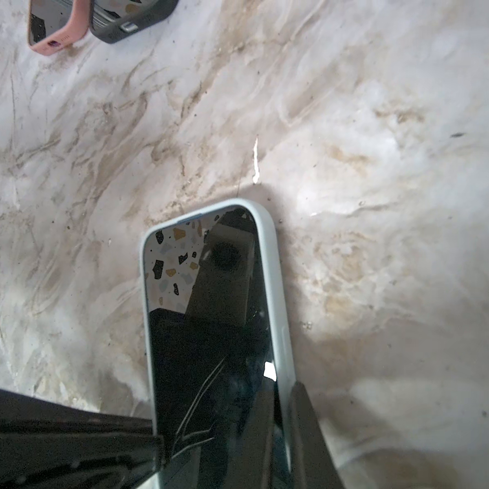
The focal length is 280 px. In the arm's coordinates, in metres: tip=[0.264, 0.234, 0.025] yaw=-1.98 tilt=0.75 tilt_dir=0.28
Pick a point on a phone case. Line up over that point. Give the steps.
Phone case: pixel (72, 33)
Going straight down, the gripper lands at: (296, 386)
Gap right in the image ≈ -0.168 m
Gap up in the image ≈ 0.197 m
Image right, in the arm's axes = (cos(yaw), sin(yaw)) = (cos(-1.98), sin(-1.98)) = (-0.398, -0.917)
Image up, in the arm's axes = (-sin(yaw), cos(yaw)) = (0.917, -0.398)
Move = gap right · image right + gap up · image up = -0.168 · (-0.398, -0.917) + 0.197 · (0.917, -0.398) = (0.248, 0.076) m
Goal = tip + move = (0.264, 0.234) + (0.248, 0.076) = (0.512, 0.310) m
Distance to move = √(0.248² + 0.076²) = 0.259 m
Lined up to begin with (within 0.02 m)? 0.259 ≥ 0.02, so no
